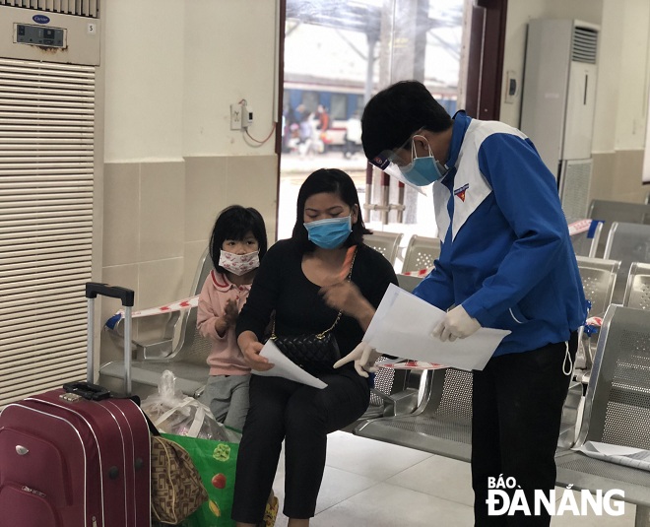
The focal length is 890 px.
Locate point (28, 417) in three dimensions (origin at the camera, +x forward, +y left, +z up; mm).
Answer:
(2818, 939, -486)

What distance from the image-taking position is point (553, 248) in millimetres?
2174

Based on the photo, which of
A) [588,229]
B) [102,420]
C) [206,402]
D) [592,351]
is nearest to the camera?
[102,420]

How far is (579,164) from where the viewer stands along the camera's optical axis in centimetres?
829

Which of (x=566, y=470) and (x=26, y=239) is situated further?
(x=26, y=239)

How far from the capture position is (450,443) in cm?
323

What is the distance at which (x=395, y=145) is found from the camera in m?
2.43

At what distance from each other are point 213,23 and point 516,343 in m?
3.24

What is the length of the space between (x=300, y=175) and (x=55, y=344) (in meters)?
2.49

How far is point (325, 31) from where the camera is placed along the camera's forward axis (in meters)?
6.12

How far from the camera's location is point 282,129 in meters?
5.54

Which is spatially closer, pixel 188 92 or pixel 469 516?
pixel 469 516

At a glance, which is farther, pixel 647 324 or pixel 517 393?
pixel 647 324

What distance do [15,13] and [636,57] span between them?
8.25m

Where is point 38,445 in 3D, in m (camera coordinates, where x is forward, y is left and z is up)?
(2.77, 0.89, -0.57)

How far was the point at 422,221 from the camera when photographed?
707cm

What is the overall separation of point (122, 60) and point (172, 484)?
226cm

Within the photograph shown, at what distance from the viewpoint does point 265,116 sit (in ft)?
17.6

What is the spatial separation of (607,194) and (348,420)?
7.22 meters

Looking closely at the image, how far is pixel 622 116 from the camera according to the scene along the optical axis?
1012cm

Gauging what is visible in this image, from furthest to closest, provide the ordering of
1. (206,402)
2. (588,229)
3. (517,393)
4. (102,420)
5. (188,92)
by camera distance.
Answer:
1. (588,229)
2. (188,92)
3. (206,402)
4. (102,420)
5. (517,393)

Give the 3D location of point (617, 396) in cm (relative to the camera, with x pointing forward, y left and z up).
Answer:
(325, -106, -48)

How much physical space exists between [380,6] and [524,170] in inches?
185
